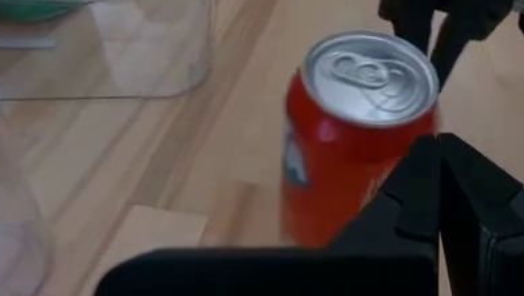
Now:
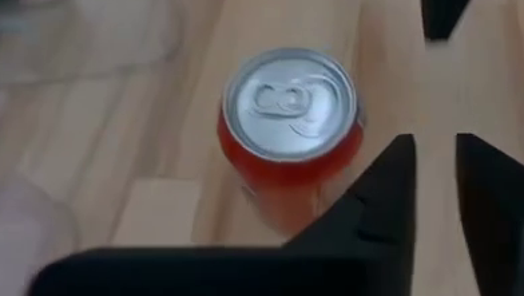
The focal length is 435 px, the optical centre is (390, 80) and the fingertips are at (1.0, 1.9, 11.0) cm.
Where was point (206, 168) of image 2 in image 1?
[214, 202]
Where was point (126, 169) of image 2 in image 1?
[126, 194]
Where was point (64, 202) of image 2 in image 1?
[49, 222]
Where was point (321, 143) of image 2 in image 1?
[395, 117]
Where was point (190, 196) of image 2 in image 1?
[193, 229]
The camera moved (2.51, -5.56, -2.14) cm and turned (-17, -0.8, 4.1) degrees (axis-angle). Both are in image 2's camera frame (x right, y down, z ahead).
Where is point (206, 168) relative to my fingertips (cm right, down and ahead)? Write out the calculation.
In image 1: (214, 202)
Lens distortion: small
With the camera's turn undone = (214, 202) rotated by (17, 0.8, -4.1) degrees = (232, 81)
Shift in y = 81 - 168 = -87 px
Pixels from centre = 81 - 80 = 1 px
Depth = (focal length * move down - pixels from centre * move ahead) / shift = (435 * (-5.56) - 1 * (-2.14)) / (-87) = (-2418.6 - (-2.14)) / (-87) = -2416.46 / (-87) = 27.8 cm
Right of the camera = (x - centre x) * depth / focal length = (206 - 390) * 27.8 / 435 = -11.8 cm
Down from the camera = (y - centre y) * depth / focal length = (168 - 80) * 27.8 / 435 = 5.6 cm
From the fingertips = (right, down, depth) - fingertips = (-11.8, 5.6, 27.8) - (1.0, 1.9, 11.0) = (-12.8, 3.7, 16.8) cm
Between the fingers? no
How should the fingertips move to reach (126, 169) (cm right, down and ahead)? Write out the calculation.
In image 1: (126, 194)
Lens distortion: small
With the camera's turn undone = (126, 194) rotated by (17, 0.8, -4.1) degrees = (148, 80)
Shift in y = 80 - 169 = -89 px
Pixels from centre = 80 - 80 = 0 px
Depth = (focal length * move down - pixels from centre * move ahead) / shift = (435 * (-5.56) - 0 * (-2.14)) / (-89) = (-2418.6 - 0) / (-89) = -2418.6 / (-89) = 27.2 cm
Right of the camera ~ -16.7 cm
Down from the camera ~ 5.6 cm
From the fingertips = (right, down, depth) - fingertips = (-16.7, 5.6, 27.2) - (1.0, 1.9, 11.0) = (-17.7, 3.7, 16.2) cm
Between the fingers? no
